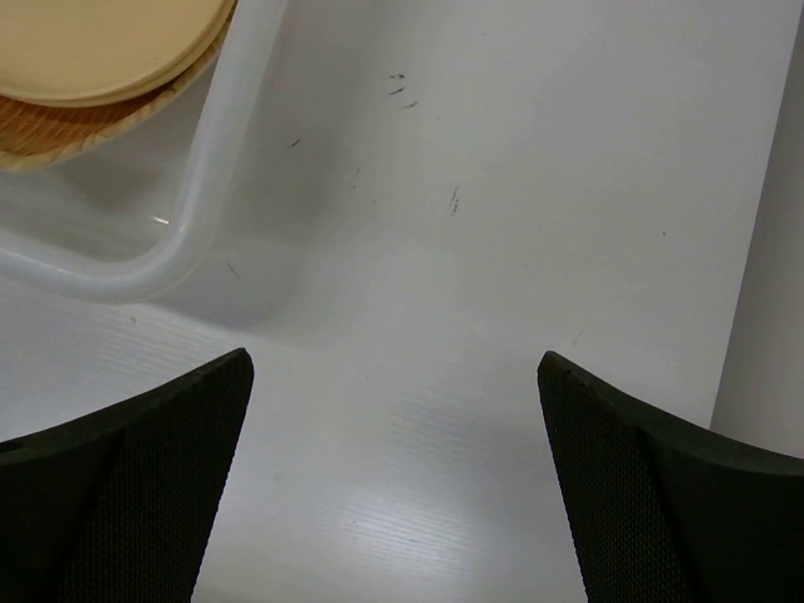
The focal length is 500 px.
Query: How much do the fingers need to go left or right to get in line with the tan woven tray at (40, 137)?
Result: About 19.9 centimetres to the left, I think.
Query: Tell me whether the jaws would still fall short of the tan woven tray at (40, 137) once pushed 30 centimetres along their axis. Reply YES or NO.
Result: NO
